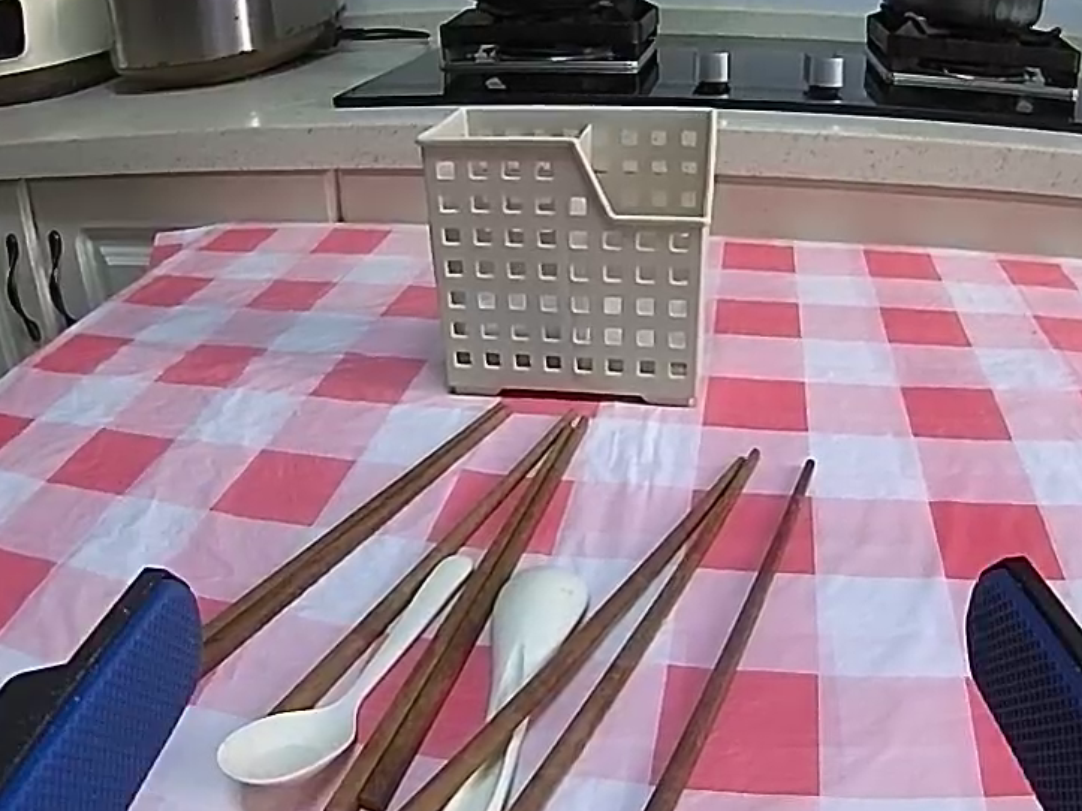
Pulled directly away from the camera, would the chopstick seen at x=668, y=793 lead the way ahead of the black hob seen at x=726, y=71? no
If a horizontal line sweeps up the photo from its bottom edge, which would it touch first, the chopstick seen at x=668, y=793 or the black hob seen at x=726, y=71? the chopstick
